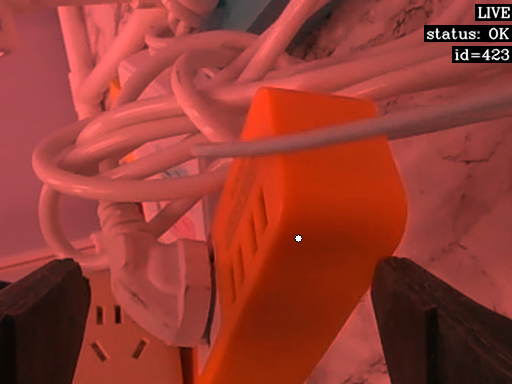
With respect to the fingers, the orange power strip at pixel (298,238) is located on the right.
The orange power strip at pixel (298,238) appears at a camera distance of 13.7 cm.
